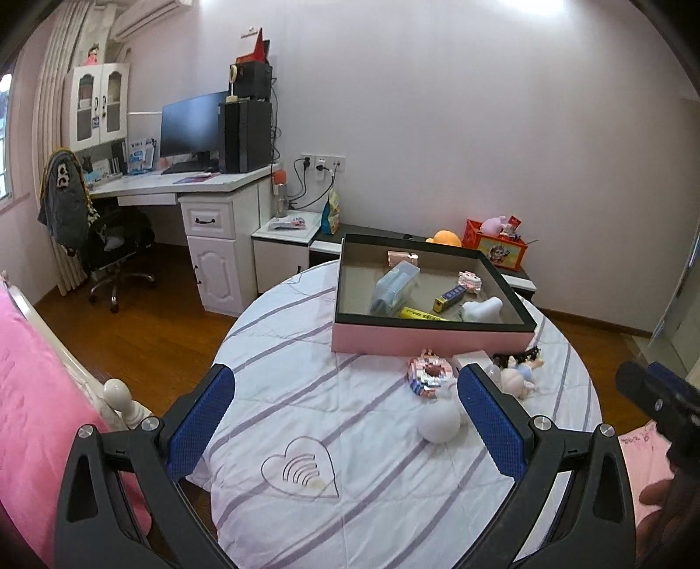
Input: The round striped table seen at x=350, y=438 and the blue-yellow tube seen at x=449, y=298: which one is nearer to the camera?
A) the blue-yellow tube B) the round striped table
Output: B
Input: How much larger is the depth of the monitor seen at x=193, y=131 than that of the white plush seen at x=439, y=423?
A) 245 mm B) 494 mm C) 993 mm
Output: C
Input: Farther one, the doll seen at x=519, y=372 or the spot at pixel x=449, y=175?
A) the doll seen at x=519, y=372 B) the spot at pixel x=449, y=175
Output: B
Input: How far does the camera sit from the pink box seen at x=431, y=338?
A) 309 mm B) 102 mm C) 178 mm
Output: A
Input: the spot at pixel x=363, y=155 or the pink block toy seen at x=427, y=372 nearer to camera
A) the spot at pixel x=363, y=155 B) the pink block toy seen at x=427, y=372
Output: B
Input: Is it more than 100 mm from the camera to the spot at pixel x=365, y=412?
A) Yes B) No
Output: A
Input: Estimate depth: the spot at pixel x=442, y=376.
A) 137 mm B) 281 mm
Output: B
